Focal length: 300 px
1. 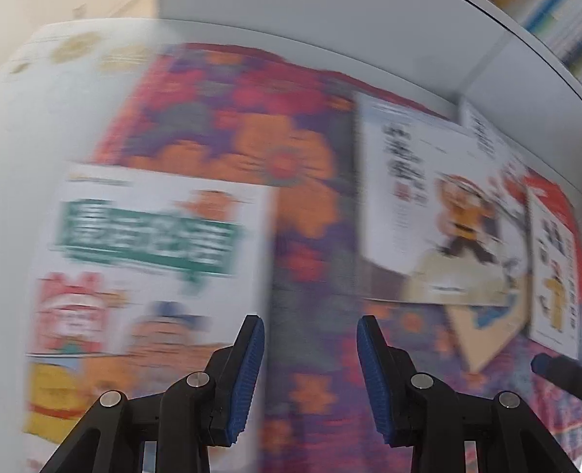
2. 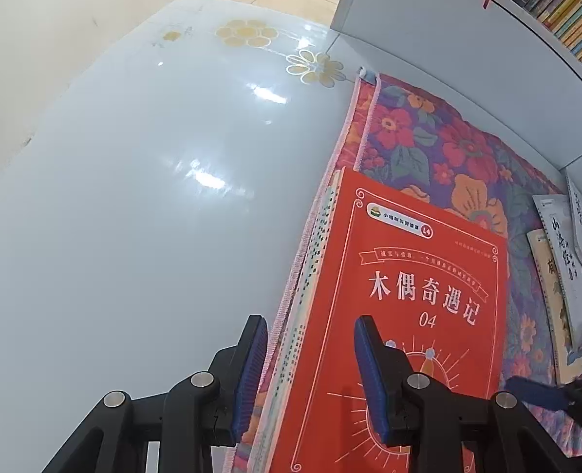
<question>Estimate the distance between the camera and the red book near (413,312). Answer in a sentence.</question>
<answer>The depth is 0.181 m.</answer>
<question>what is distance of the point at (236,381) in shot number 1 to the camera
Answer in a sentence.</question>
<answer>It's roughly 0.077 m from the lens.</answer>
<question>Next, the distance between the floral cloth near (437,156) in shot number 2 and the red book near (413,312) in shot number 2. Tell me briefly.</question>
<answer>Estimated: 0.197 m.</answer>
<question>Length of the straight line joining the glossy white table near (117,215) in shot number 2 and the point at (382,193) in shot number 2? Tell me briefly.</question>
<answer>Straight line: 0.220 m.</answer>
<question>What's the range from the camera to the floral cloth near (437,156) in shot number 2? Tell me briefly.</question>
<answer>Looks like 0.294 m.</answer>
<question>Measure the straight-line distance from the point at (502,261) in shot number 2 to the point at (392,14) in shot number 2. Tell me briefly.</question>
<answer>roughly 0.358 m</answer>
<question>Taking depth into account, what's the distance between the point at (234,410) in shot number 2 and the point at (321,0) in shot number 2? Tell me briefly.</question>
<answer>Looks like 2.384 m.</answer>
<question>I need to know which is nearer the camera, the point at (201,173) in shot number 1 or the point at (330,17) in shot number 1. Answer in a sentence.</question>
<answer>The point at (201,173) in shot number 1 is the nearer one.</answer>
